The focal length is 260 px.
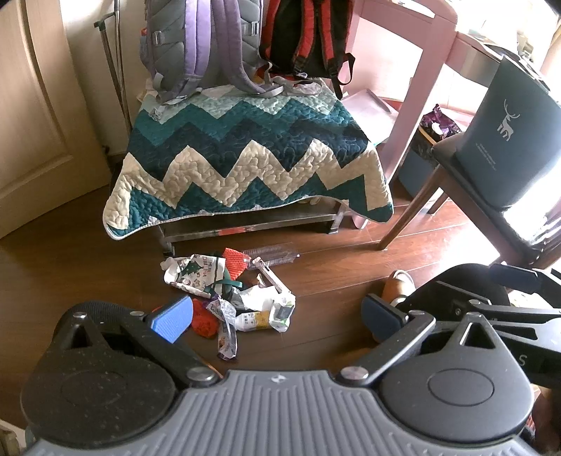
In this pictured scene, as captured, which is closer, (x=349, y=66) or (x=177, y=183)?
(x=177, y=183)

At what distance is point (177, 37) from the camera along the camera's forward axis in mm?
498

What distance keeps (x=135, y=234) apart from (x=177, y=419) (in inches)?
37.22

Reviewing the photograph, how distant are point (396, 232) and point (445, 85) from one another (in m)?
0.84

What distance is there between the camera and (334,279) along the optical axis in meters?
0.82

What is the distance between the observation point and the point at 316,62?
73.1 cm

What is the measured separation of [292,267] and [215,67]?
654 mm

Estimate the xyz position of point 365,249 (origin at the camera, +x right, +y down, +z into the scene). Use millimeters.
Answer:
(313, 57, 902)

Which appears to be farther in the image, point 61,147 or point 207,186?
point 61,147

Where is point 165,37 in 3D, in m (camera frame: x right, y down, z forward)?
(-0.295, -0.515, 0.500)

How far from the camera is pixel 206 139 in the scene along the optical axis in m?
0.57

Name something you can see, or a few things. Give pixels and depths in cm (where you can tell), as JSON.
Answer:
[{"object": "clear plastic tray", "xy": [271, 253]}, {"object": "teal-and-cream zigzag quilt", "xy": [245, 154], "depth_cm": 54.8}, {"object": "crumpled printed paper bag", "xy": [193, 271], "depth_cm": 78.0}, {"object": "dark wooden floor", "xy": [333, 280], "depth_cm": 82.3}]

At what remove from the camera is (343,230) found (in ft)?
3.07

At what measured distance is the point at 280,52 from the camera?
69.0cm

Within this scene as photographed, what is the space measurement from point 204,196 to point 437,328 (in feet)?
1.91

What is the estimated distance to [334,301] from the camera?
78.3 centimetres

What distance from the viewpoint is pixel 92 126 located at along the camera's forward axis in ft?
2.44

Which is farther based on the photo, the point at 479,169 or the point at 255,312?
the point at 255,312
